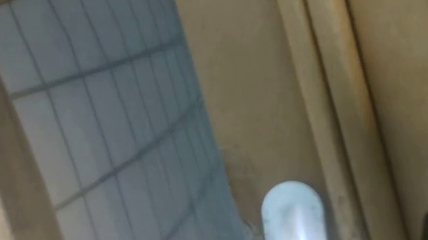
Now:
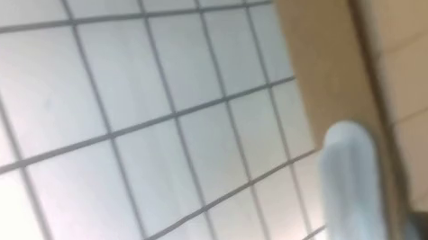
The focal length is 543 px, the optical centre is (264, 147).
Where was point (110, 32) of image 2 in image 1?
out of view
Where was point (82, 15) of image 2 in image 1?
out of view
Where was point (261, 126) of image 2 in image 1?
out of view
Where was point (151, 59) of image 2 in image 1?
out of view
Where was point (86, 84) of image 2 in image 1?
out of view
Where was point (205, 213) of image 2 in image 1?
out of view
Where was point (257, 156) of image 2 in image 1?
out of view
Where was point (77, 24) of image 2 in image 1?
out of view
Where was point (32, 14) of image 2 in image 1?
out of view
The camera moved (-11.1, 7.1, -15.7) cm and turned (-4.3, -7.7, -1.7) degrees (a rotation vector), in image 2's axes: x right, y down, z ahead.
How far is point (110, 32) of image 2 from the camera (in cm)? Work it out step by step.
Same point in image 1: out of view, so can't triangulate
Estimated depth ≈ 23.6 cm
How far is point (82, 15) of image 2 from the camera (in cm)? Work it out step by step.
Same point in image 1: out of view, so can't triangulate
Estimated depth ≈ 22.7 cm
